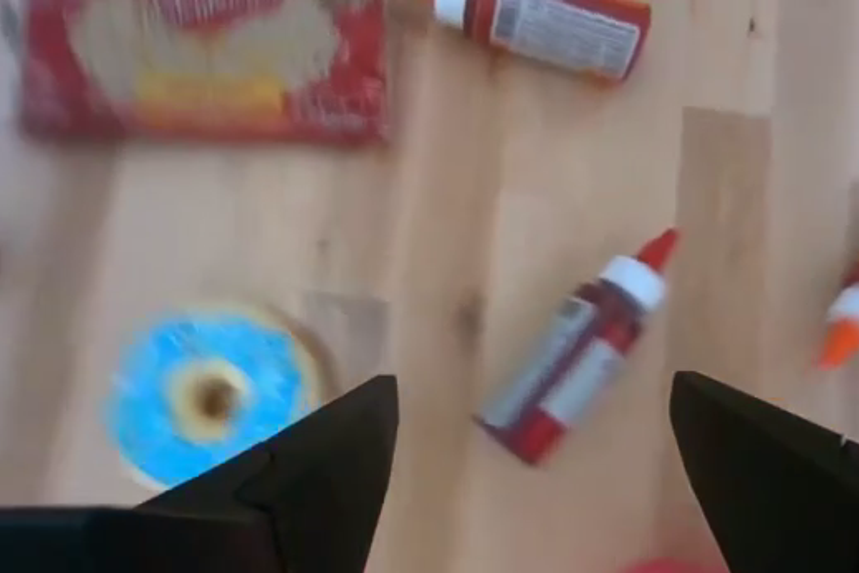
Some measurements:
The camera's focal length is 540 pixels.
Give me a length estimate for the dark red sauce bottle. (in centimetres) Number only.
12.1
Does the dark red sauce bottle fit in 6.2 cm of space side to side? Reply YES or NO.
YES
How far is the dark red sauce bottle from me, looking through this camera? (in centimetres) Number only.
21.7
